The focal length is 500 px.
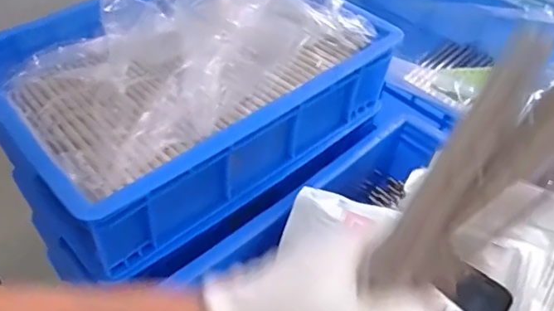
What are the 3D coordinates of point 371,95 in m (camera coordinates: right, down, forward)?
(0.109, -0.073, 0.631)

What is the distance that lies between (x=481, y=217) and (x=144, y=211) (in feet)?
1.021

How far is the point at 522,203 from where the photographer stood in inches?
19.85

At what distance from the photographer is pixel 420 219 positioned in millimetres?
250

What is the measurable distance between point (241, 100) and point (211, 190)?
0.093 metres

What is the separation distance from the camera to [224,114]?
0.464 metres

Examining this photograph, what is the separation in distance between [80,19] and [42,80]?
15.8 centimetres

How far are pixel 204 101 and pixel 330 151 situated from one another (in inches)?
8.32

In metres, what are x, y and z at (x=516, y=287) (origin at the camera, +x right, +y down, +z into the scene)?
(0.194, 0.109, 0.459)

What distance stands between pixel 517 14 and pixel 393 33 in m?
0.343

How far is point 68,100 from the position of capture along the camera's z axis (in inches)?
17.61

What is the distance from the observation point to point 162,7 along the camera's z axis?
57.5cm

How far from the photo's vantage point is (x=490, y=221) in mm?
501

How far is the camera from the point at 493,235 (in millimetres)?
493

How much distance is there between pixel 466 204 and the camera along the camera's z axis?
25.1 cm

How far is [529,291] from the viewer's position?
1.499ft

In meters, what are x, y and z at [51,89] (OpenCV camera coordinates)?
(-0.223, -0.065, 0.463)
